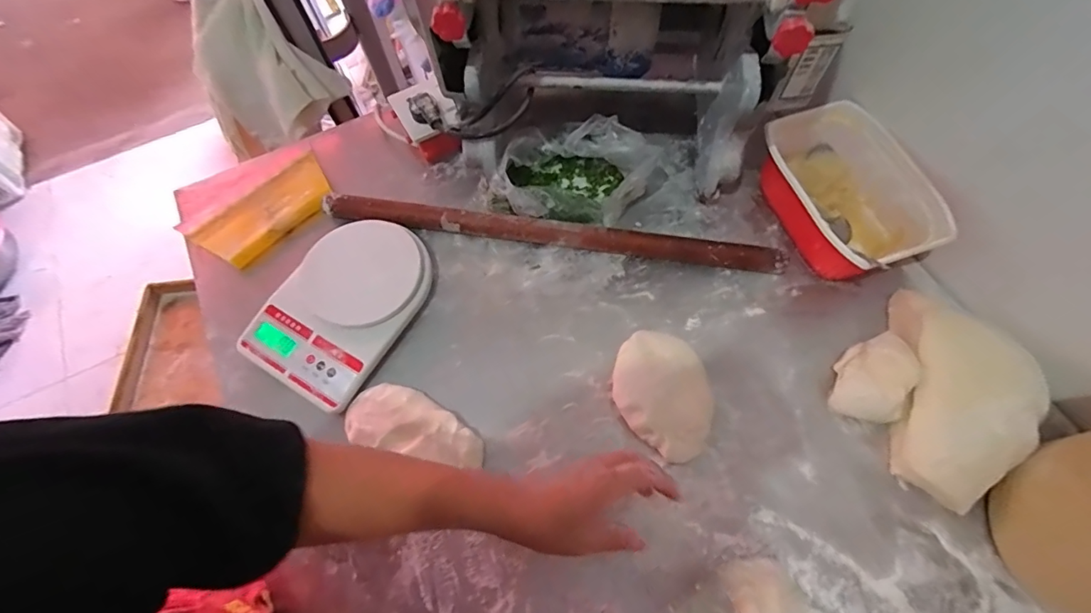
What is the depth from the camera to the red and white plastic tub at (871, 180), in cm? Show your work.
Opposite edges: (798, 112), (897, 262)
Real size across the view ≈ 21.1 cm
Size in the image = √((897 − 798)² + (262 − 112)²) = 180 px
Focal length ≈ 480 px
Depth = focal length × real size / size in the image = 480 × 21.1 / 180 = 56.3 cm
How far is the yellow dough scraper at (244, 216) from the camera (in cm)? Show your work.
Opposite edges: (185, 238), (327, 179)
Real size across the view ≈ 19.9 cm
Size in the image = √((327 − 185)² + (238 − 179)²) = 154 px
Depth = focal length × real size / size in the image = 480 × 19.9 / 154 = 62.0 cm
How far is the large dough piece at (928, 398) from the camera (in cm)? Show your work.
Opposite edges: (851, 346), (1004, 476)
Real size across the view ≈ 19.6 cm
Size in the image = √((1004 − 851)² + (476 − 346)²) = 201 px
Depth = focal length × real size / size in the image = 480 × 19.6 / 201 = 46.8 cm
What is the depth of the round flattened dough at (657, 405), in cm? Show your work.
Opposite edges: (667, 333), (667, 462)
Real size across the view ≈ 13.6 cm
Size in the image = 462 − 333 = 129 px
Depth = focal length × real size / size in the image = 480 × 13.6 / 129 = 50.6 cm
